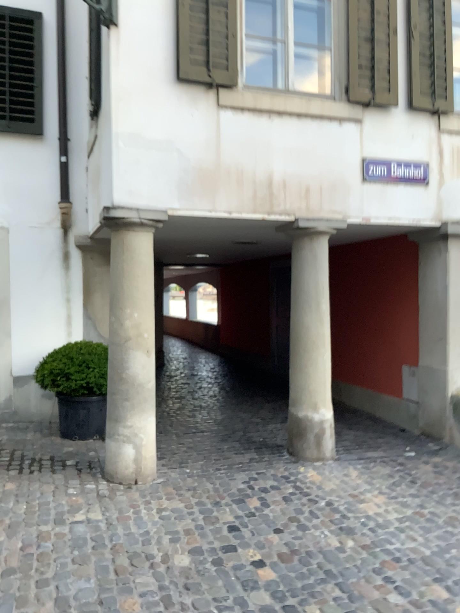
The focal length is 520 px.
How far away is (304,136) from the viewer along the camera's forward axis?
4.67 metres

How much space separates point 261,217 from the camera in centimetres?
455

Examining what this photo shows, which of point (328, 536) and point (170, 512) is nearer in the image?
point (328, 536)

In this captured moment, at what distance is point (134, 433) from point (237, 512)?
1.08 m

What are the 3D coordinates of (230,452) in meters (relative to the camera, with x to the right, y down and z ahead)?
(0.01, 1.41, 4.77)

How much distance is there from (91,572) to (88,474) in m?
1.48

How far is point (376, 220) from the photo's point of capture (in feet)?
16.0

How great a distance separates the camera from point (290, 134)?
4.62 m

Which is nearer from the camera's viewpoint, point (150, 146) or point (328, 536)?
point (328, 536)

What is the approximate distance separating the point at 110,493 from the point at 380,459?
94.7 inches

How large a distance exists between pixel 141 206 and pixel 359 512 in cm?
279

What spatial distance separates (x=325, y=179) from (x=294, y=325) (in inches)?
54.0

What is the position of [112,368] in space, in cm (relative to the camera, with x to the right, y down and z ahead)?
(-94, 56, 418)

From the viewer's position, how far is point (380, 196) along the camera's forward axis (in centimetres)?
492

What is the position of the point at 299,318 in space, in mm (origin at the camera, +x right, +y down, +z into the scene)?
(646, 171, 4727)

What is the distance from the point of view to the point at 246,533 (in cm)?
326

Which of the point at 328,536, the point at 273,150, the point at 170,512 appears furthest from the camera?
the point at 273,150

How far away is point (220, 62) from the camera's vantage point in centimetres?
440

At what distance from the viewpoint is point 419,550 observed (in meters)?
3.06

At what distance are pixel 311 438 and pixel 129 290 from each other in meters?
2.12

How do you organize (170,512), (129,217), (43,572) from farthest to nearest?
(129,217)
(170,512)
(43,572)

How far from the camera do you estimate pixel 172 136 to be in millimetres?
4254

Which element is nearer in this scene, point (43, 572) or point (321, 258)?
point (43, 572)
